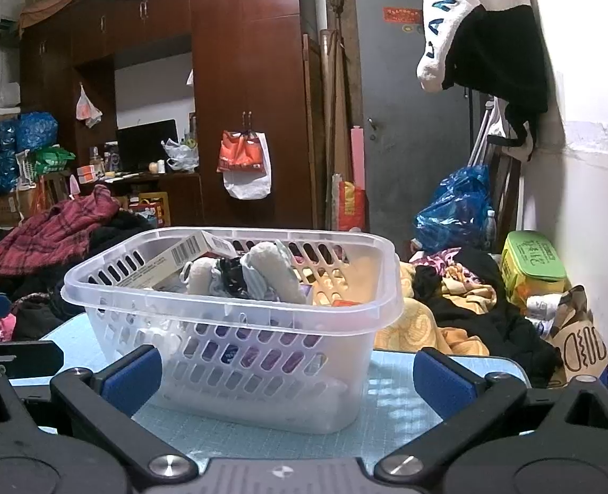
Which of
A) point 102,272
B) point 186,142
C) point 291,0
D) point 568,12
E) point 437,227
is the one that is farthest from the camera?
point 186,142

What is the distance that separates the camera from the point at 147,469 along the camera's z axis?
52 millimetres

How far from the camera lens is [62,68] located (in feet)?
8.502

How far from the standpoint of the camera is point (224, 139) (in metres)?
2.468

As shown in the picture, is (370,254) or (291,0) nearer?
(370,254)

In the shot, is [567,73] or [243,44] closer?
[567,73]

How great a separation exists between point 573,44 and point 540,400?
1212 millimetres

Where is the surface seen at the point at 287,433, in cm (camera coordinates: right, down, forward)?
(-1.3, 15.5, 30.3)

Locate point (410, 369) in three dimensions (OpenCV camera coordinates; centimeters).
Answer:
(11.0, 12.5, 38.3)

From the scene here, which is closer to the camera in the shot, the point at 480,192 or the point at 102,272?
the point at 102,272

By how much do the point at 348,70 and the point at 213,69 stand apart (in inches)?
37.00

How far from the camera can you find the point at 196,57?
2381mm

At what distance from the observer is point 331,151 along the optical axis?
2678 millimetres

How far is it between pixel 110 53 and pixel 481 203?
273.0 centimetres

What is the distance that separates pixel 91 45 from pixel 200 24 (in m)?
0.995

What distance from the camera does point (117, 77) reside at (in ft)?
9.870

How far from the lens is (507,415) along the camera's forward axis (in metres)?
0.070

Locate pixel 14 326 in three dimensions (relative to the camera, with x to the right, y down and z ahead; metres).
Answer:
(-0.851, 0.232, 0.921)

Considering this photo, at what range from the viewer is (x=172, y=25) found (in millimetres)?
2337

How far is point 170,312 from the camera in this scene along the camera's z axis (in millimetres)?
263

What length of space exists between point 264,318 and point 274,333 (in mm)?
20

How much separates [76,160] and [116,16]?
1204mm

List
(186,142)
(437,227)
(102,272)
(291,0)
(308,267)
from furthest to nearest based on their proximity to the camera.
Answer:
1. (186,142)
2. (291,0)
3. (437,227)
4. (308,267)
5. (102,272)
